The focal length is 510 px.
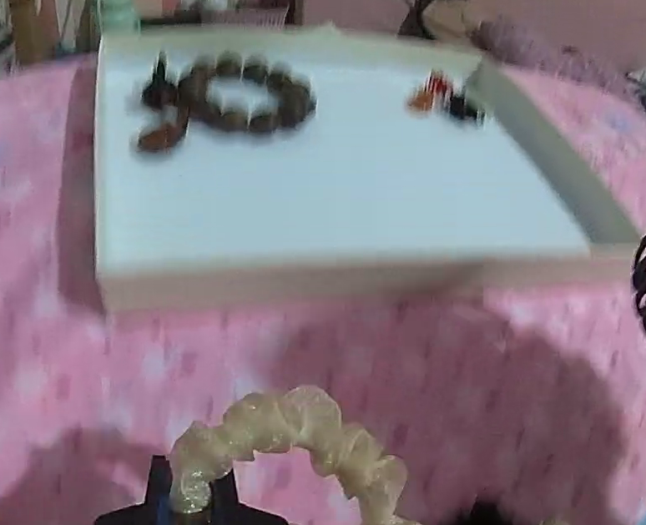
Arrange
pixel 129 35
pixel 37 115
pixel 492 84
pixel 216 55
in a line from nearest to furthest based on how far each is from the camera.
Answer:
pixel 37 115 → pixel 129 35 → pixel 216 55 → pixel 492 84

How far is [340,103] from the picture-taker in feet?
1.215

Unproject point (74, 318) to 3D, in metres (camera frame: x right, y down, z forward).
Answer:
(-0.105, 0.022, 0.202)

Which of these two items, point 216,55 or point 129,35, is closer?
point 129,35

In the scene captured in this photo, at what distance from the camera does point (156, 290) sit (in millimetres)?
199

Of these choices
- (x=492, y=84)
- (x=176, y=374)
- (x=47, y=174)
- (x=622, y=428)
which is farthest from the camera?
(x=492, y=84)

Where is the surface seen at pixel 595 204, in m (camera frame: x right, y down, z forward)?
(0.200, -0.048, 0.337)

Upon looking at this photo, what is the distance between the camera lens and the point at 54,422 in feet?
0.551

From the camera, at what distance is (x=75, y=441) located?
0.545 ft

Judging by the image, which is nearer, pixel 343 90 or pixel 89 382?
pixel 89 382

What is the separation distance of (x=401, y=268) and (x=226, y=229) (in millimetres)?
91

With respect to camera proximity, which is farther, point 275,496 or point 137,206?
point 137,206

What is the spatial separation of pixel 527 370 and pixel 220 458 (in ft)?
0.624

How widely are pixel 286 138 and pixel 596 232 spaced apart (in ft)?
0.738

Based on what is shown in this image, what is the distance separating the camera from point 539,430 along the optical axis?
0.219 meters

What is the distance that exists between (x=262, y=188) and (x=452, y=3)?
1147 mm

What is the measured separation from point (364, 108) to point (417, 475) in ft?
0.877

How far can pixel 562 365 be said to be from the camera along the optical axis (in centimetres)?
25.1

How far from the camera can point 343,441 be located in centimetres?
11.2

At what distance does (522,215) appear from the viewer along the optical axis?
33.0cm

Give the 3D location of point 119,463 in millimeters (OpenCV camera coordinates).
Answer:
(-72, 73, 166)

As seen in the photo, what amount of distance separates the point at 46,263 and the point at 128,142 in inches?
4.15

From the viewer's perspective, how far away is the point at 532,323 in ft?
0.871
